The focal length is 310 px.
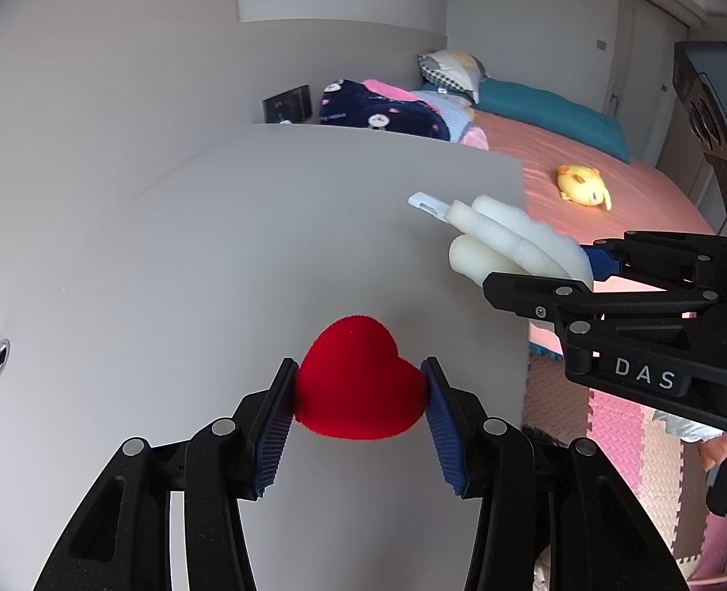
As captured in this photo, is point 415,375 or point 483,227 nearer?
point 415,375

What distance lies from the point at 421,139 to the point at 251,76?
35.6cm

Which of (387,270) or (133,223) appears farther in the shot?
(133,223)

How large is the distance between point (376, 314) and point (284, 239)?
112 millimetres

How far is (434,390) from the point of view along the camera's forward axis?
9.8 centimetres

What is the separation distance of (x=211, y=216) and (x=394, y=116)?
0.476m

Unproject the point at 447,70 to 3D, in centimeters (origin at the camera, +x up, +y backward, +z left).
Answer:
(129.3, -141.8, -48.6)

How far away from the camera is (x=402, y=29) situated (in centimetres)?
105.4

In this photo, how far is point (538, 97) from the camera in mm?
1416

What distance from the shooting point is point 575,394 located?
0.882 meters

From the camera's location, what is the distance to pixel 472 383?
17.0 centimetres

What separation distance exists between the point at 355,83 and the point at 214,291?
0.645 metres

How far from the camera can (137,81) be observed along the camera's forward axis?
0.268 m

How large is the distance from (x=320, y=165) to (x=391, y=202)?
0.122 metres

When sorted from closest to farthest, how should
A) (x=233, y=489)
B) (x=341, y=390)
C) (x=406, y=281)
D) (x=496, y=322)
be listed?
(x=233, y=489) → (x=341, y=390) → (x=496, y=322) → (x=406, y=281)

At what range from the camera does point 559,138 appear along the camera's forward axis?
1384 mm

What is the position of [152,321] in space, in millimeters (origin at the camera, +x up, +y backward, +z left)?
(-19, -199, 159)

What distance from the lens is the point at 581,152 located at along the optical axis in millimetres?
1267

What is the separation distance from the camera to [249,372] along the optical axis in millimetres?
175

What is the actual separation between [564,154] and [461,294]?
1502 millimetres

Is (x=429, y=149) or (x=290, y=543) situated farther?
(x=429, y=149)

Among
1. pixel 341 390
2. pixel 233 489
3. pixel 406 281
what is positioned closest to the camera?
pixel 233 489

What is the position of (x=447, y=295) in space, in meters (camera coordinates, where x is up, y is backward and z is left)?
(0.000, -0.217, -0.059)
